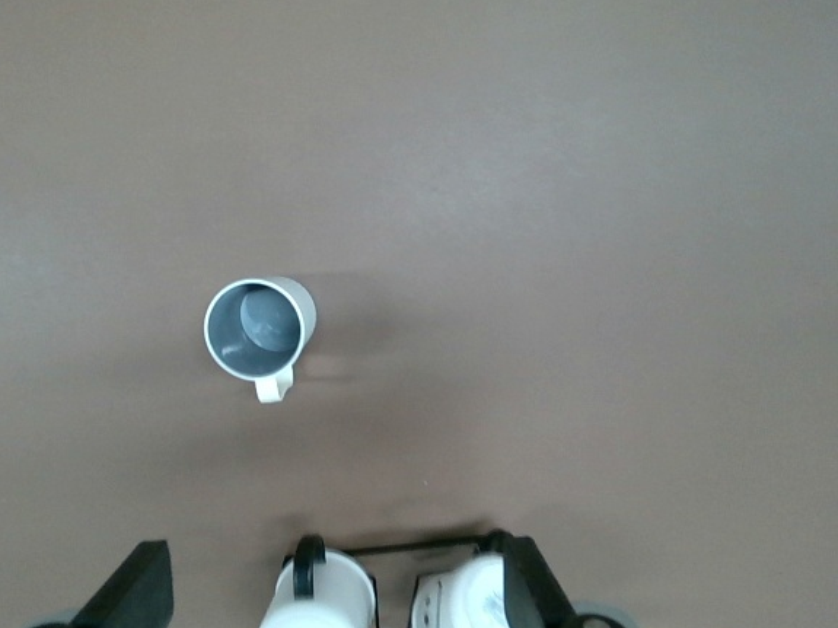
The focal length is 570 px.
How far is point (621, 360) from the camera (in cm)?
53.7
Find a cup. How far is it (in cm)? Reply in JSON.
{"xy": [260, 322], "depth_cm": 54.7}
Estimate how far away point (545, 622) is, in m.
0.113
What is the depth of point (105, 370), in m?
0.566
